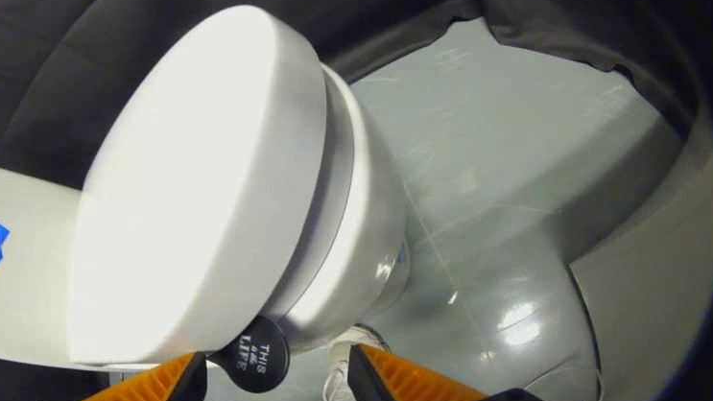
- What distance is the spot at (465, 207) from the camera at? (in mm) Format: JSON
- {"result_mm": 445}
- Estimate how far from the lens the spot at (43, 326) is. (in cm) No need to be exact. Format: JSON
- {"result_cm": 22}
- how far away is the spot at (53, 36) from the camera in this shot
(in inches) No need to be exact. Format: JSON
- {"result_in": 11}
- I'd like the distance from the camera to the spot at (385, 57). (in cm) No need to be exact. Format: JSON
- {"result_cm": 59}
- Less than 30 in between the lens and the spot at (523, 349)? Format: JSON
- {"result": true}
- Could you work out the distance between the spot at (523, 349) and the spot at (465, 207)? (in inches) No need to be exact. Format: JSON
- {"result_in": 10}
